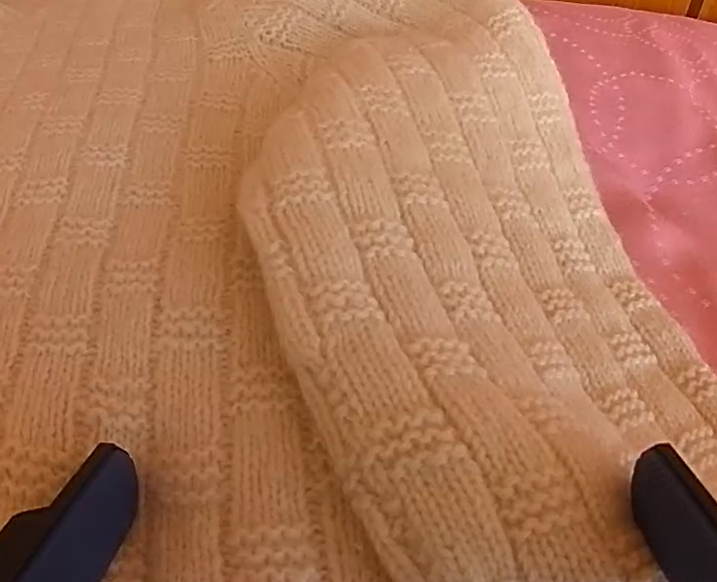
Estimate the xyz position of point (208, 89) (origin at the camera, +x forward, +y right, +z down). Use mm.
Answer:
(219, -59, -78)

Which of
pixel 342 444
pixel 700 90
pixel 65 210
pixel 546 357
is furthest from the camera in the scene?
pixel 700 90

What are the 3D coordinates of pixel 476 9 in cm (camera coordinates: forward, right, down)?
(21.5, 4.6, -11.2)

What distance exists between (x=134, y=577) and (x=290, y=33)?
0.678ft

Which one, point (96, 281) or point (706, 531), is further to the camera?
point (96, 281)

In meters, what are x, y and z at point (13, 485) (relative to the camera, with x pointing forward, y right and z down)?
(0.109, -0.075, 0.042)

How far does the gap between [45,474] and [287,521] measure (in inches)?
2.13

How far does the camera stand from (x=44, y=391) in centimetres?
12.6

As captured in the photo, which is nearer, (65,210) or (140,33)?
(65,210)

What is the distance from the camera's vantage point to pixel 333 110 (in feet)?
0.582

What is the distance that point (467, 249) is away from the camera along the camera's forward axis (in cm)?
15.8

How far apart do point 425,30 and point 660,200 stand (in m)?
0.119

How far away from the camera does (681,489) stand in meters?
0.086

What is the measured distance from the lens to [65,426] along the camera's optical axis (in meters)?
0.121

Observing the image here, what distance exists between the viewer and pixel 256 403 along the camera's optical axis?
134 millimetres

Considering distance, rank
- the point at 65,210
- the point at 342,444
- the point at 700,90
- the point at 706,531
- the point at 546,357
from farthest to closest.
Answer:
the point at 700,90 > the point at 65,210 > the point at 546,357 > the point at 342,444 > the point at 706,531

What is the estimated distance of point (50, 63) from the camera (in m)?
0.220

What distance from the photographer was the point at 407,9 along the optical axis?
226 mm

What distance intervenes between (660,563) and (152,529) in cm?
9.8

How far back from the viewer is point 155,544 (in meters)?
0.106

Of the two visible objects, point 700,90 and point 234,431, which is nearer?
point 234,431

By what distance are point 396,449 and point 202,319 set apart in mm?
63

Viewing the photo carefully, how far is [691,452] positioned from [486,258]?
0.245 ft
